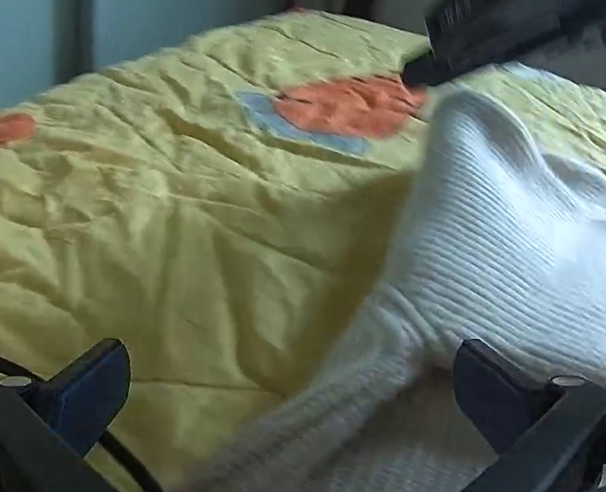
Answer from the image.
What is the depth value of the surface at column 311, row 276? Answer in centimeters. 23.4 cm
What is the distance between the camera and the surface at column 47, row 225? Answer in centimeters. 23.5 cm
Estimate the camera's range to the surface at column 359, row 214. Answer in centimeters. 28.3 cm
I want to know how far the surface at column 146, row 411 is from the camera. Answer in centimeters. 16.5 cm
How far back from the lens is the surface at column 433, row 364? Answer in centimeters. 18.4 cm
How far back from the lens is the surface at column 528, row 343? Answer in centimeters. 18.4 cm
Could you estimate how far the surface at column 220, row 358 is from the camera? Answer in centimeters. 18.8 cm
